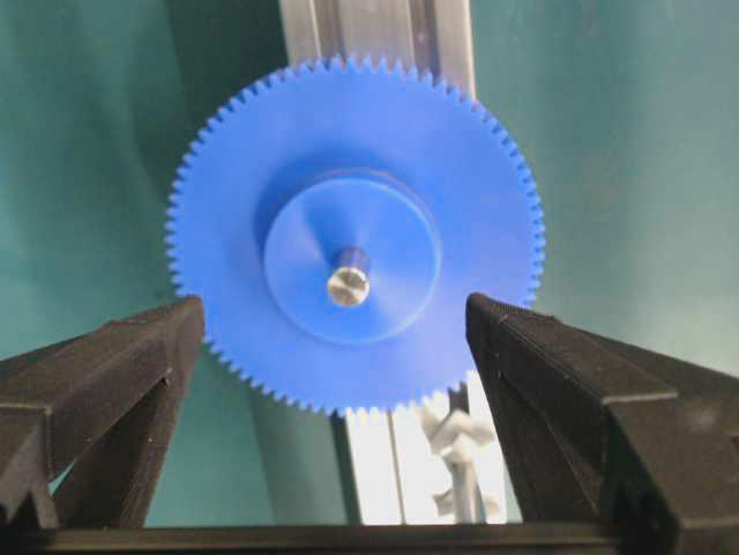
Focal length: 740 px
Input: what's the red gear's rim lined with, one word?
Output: Teeth (the gear is blue, not red)
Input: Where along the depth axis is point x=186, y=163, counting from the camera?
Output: 20.6 centimeters.
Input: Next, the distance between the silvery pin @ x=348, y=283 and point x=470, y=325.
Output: 4.5 centimeters.
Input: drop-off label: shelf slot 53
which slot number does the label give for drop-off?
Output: Slot 53
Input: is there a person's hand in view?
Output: No
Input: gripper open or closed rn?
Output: Open
